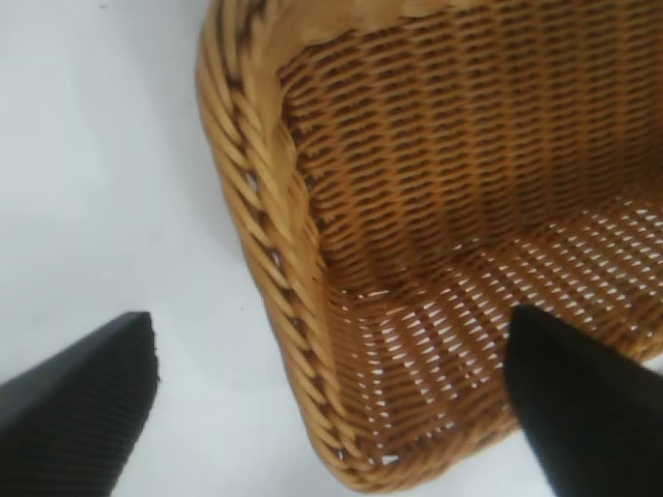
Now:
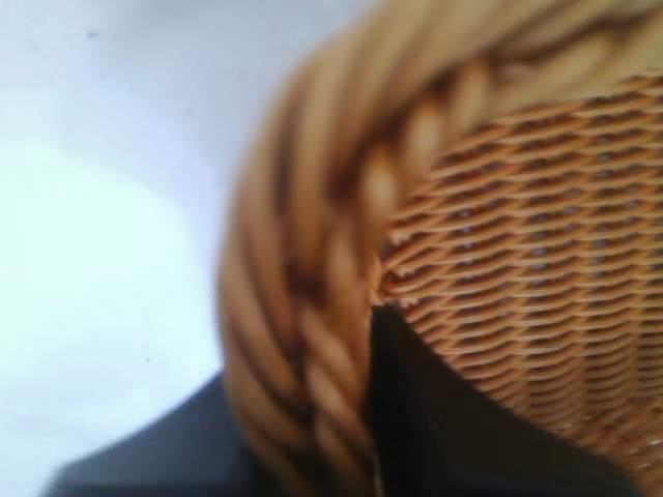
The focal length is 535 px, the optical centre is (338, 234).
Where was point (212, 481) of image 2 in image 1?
on the gripper
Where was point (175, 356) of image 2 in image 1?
[170, 234]
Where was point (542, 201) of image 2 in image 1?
[403, 101]
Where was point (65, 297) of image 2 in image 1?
[91, 193]
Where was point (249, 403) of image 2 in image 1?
on the gripper
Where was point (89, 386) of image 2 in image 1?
[113, 259]
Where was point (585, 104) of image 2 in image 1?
[420, 32]
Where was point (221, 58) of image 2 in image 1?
[179, 20]
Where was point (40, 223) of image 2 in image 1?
[71, 140]
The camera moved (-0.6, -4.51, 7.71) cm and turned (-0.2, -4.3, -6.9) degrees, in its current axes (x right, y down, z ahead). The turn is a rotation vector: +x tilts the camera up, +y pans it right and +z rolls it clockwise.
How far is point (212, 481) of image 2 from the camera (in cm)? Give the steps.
Match in image 1: it moves with the camera, so can't triangulate
Depth ≈ 5.4 cm
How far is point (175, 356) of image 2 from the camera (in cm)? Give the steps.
Match in image 1: (170, 234)
Lens distortion: small
With the camera's turn undone = (170, 234) rotated by (0.2, 4.3, 6.9) degrees = (214, 215)
Disparity in y = 215 - 356 = -141 px
Pixels from centre = 215 - 234 = -19 px
Depth = (focal length * move down - pixels from centre * move ahead) / disparity = (535 * (-4.51) - (-19) * 7.71) / (-141) = (-2412.85 - (-146.49)) / (-141) = -2266.36 / (-141) = 16.1 cm
